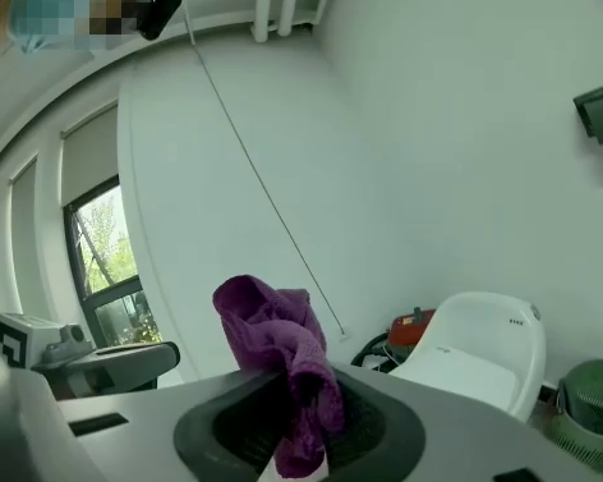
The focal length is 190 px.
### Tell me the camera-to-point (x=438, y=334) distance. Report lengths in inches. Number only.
21.7

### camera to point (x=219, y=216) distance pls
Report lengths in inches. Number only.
37.2

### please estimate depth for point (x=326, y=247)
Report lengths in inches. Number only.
40.6

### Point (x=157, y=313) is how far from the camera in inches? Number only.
31.8

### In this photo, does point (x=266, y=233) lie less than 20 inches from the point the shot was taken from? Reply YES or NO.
NO.

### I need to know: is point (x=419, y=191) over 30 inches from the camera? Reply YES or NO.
YES.

